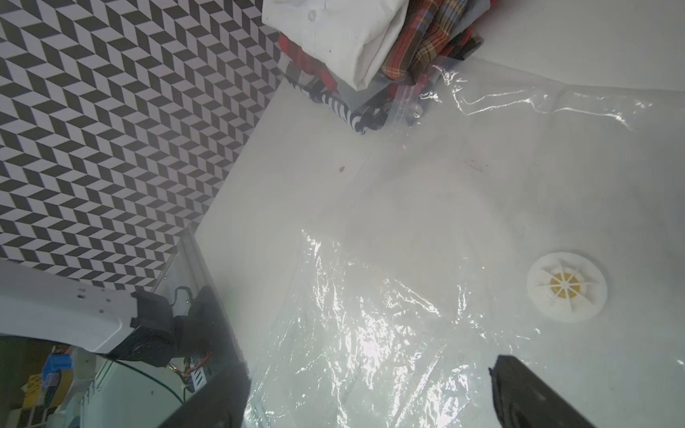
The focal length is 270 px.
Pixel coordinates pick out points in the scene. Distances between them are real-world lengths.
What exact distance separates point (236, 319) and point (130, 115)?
414 millimetres

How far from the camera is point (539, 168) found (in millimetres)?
262

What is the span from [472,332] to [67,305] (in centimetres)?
46.0

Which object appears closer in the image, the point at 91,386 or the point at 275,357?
the point at 275,357

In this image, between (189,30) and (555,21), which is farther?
(189,30)

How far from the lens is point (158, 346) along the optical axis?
0.40 m

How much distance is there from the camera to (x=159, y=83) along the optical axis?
510 millimetres

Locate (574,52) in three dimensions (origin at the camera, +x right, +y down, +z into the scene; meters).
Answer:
(0.238, -0.155, 0.277)

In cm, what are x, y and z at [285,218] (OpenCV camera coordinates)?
(-9.6, 0.6, 44.7)

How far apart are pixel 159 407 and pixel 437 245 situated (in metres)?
0.56

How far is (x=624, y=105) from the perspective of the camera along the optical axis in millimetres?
242

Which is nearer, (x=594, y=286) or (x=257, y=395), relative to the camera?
(x=594, y=286)

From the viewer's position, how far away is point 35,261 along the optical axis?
20.04 inches

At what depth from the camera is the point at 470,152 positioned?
0.30 meters

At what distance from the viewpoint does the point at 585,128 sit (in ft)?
0.83

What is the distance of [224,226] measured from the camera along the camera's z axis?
21.96 inches

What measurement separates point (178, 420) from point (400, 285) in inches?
10.28
